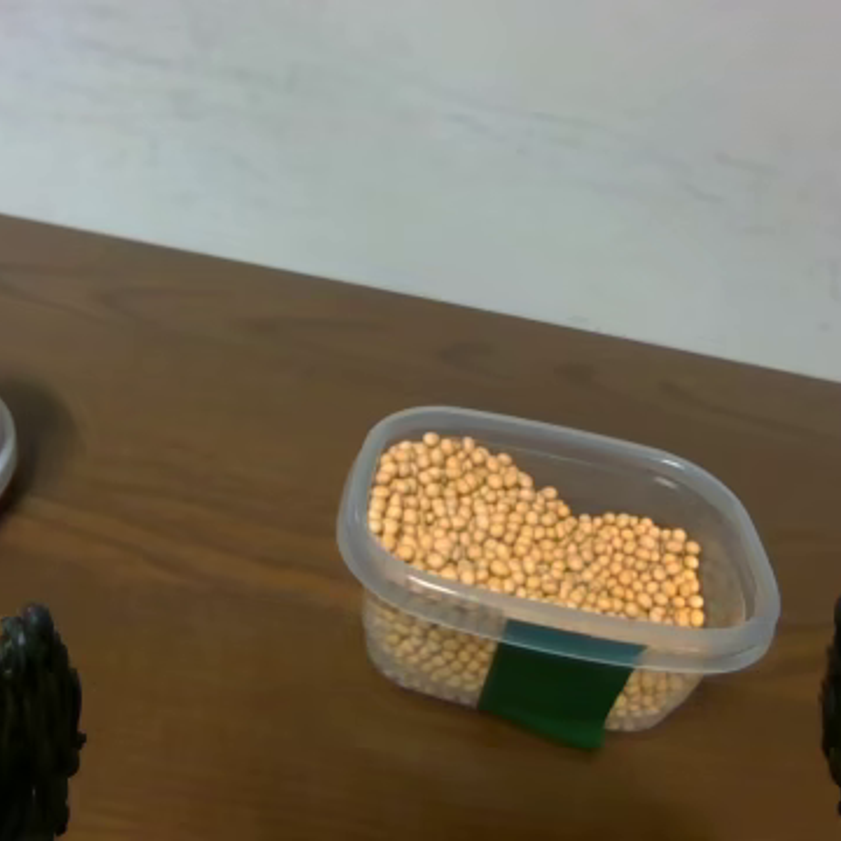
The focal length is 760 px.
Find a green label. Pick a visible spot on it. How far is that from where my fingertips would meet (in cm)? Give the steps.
Where the fingertips would meet: at (432, 694), depth ≈ 9.5 cm
Green label: at (547, 690), depth ≈ 26.8 cm
Forward = object depth − fingertip depth = 26.8 − 9.5 = 17.3 cm
Right of the fingertips ≈ 4.0 cm
Down from the fingertips ≈ 6.2 cm
Total distance = √(forward² + right² + down²) = √(17.3² + 4.0² + 6.2²) = 18.8 cm
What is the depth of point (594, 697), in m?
0.27
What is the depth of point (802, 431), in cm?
54.3
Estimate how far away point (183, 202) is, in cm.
59.1
